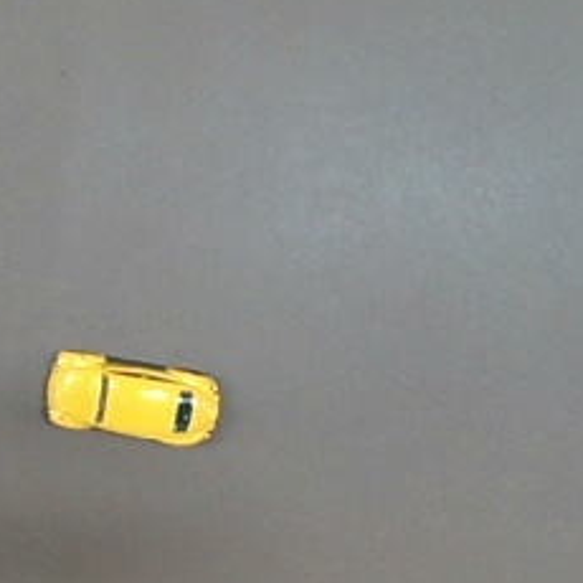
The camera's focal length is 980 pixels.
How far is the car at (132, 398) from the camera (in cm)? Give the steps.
Actual span ≈ 10.5 cm
Edges: (49, 385), (220, 413)
Apparent span = sqrt((220 - 49)^2 + (413 - 385)^2) = 173 px
Distance = focal length * actual span / apparent span = 980 * 10.5 / 173 = 59.5 cm
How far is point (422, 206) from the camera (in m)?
0.610
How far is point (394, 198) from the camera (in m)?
0.610
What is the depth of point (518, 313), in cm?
61.6
